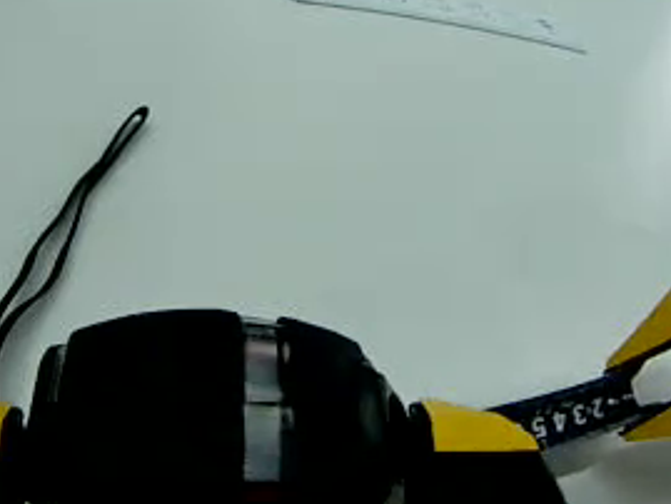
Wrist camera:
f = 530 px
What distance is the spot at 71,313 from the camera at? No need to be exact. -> about 17 centimetres
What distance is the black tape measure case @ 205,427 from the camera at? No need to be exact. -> about 9 centimetres
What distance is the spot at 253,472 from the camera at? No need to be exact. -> about 8 centimetres
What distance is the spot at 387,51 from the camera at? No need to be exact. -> about 34 centimetres
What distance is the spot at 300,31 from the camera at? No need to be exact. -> about 33 centimetres
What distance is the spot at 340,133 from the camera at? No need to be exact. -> about 27 centimetres
